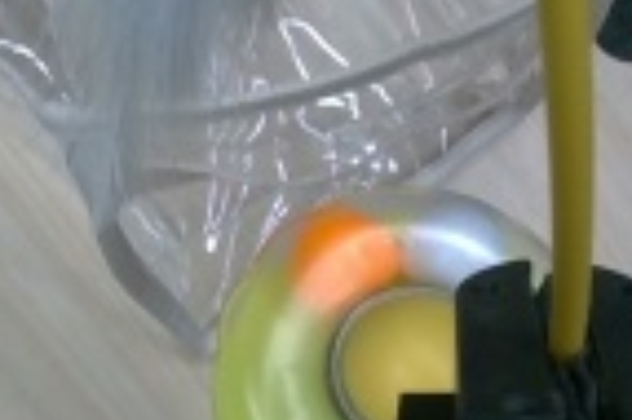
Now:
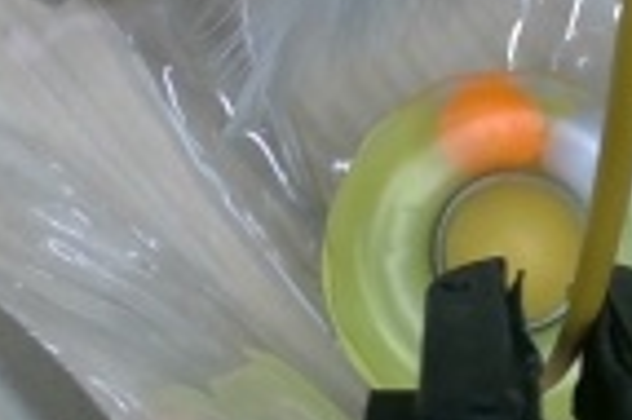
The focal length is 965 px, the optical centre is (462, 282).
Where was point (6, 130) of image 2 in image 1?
out of view
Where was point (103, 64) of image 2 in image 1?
out of view
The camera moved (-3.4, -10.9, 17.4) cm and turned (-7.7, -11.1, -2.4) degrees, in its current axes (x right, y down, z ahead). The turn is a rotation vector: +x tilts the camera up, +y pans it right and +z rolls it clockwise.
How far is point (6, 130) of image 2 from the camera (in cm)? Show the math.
Match in image 1: out of view, so can't triangulate
Estimated depth ≈ 25.7 cm
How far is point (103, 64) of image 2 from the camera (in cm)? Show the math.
Match in image 1: out of view, so can't triangulate
Estimated depth ≈ 25.6 cm
